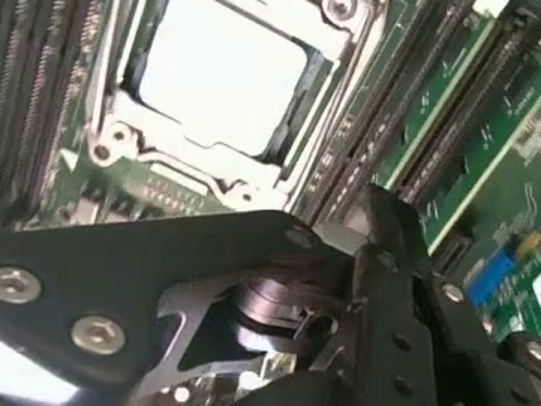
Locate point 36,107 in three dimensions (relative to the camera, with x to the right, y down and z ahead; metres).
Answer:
(-0.077, -0.031, 0.211)

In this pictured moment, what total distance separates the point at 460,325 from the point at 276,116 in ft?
0.326

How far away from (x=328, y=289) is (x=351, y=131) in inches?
3.34

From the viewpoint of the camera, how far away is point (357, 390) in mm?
80

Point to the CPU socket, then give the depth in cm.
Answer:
[218, 65], 18.6 cm

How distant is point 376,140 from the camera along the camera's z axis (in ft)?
0.635

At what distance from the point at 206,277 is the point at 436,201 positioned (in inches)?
4.44

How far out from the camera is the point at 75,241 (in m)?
0.092

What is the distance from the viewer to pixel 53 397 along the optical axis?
0.072 m

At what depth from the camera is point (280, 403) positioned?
0.081 m

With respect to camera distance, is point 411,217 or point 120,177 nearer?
point 411,217

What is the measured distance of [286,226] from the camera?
123 mm

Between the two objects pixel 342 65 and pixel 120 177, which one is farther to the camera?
pixel 120 177

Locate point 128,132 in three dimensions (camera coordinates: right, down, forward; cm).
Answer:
(-4.6, -2.3, 20.4)

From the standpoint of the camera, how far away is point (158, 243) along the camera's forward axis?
0.328ft

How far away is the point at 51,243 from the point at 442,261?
14.6 centimetres

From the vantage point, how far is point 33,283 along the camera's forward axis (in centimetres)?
8.1
